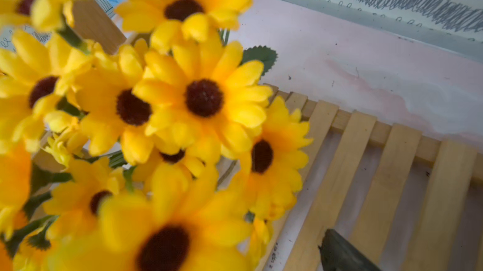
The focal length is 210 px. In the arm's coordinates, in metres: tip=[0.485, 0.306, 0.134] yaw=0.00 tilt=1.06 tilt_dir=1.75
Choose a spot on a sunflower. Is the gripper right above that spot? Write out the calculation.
Sunflower: pixel (159, 2)
Spot straight below the gripper: (253, 255)
Gap right in the picture: about -0.005 m
Gap up in the picture: about 0.075 m
Picture right, in the arm's axes = (cos(yaw), sin(yaw)) = (cos(0.00), sin(0.00)) = (1.000, 0.000)
Picture up, in the arm's axes = (-sin(yaw), cos(yaw)) = (0.000, 1.000)
Move = gap right * picture right + gap up * picture up = -0.005 * (1.000, 0.000) + 0.075 * (0.000, 1.000) = (-0.005, 0.075) m
New position = tip + move = (0.485, 0.306) + (-0.005, 0.075) = (0.480, 0.381) m
Distance to move = sqrt((-0.005)^2 + 0.075^2) = 0.075 m
Lined up (within 0.02 m)? 0.075 >= 0.02, so no
